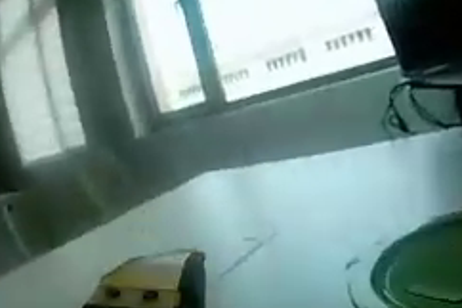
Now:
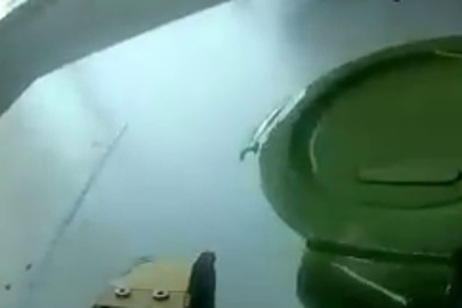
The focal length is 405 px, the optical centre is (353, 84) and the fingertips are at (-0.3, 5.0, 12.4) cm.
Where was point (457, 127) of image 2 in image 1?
out of view
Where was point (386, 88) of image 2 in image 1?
[446, 237]
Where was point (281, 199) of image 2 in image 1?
[356, 294]
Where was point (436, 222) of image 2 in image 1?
out of view
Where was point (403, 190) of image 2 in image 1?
[432, 302]
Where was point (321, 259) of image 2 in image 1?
out of view
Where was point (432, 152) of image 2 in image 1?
out of view
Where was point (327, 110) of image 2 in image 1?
[406, 246]
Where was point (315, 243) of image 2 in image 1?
out of view
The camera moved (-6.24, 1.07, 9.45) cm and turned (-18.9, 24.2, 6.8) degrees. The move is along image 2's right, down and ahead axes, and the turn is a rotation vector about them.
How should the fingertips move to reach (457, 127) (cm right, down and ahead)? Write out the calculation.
In image 1: out of view, so can't triangulate
Estimated depth: about 18.4 cm
Right of the camera = (x - centre x) * depth / focal length = (457 - 353) * 18.4 / 405 = 4.7 cm
Down from the camera = (y - centre y) * depth / focal length = (127 - 84) * 18.4 / 405 = 2.0 cm
Offset = (right, down, depth) - fingertips = (4.7, 2.0, 18.4) - (-0.3, 5.0, 12.4) = (5.0, -3.0, 6.0) cm
Between the fingers? no
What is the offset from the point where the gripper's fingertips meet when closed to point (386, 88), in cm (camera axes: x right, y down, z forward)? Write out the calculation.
In image 1: (446, 237)
Lens distortion: too large to triangulate
Estimated depth: about 22.9 cm
Right of the camera = (x - centre x) * depth / focal length = (386 - 353) * 22.9 / 405 = 1.9 cm
Down from the camera = (y - centre y) * depth / focal length = (88 - 84) * 22.9 / 405 = 0.2 cm
Offset = (right, down, depth) - fingertips = (1.9, 0.2, 22.9) - (-0.3, 5.0, 12.4) = (2.2, -4.8, 10.5) cm
Between the fingers? no
